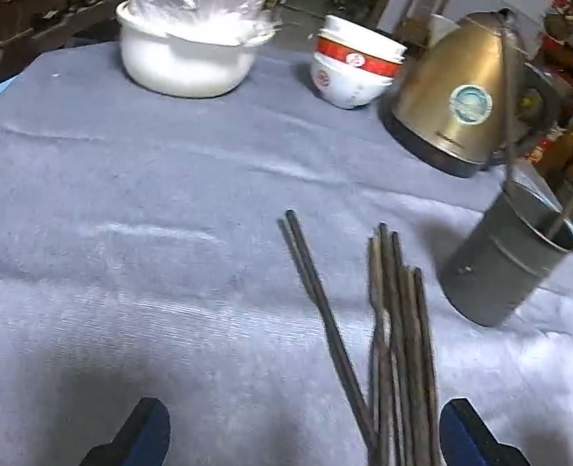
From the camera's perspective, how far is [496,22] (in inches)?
17.25

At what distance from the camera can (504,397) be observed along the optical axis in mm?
270

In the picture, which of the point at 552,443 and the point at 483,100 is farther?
the point at 483,100

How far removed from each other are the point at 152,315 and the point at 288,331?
84 mm

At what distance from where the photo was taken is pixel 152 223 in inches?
11.33

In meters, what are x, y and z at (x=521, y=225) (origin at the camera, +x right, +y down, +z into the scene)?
(0.167, -0.010, 0.268)

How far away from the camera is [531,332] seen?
1.093 ft

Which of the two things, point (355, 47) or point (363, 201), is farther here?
point (355, 47)

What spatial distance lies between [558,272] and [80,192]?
20.94 inches

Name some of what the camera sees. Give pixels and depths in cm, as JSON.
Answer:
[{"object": "grey cloth", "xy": [98, 269], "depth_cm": 24.4}]

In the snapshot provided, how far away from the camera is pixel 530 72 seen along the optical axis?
0.466 m

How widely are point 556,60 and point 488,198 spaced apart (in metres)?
5.046

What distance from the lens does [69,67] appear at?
1.416ft

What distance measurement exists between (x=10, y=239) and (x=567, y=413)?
1.492 ft

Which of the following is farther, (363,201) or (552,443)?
(363,201)

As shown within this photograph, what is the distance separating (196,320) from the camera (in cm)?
24.1

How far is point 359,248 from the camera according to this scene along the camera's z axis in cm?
34.0

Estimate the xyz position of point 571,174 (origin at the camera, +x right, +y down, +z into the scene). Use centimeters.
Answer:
(219.0, -53.2, 270.8)
